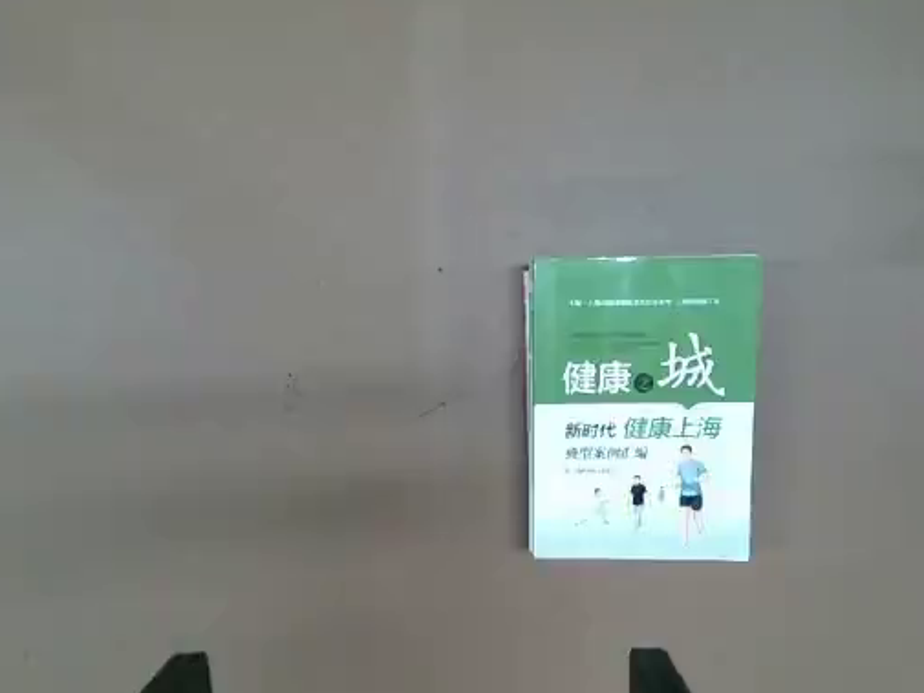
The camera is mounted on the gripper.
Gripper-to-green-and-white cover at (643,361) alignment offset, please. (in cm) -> Right: 14.5 centimeters; up: 4.3 centimeters.
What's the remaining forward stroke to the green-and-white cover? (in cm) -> 40.2 centimeters.
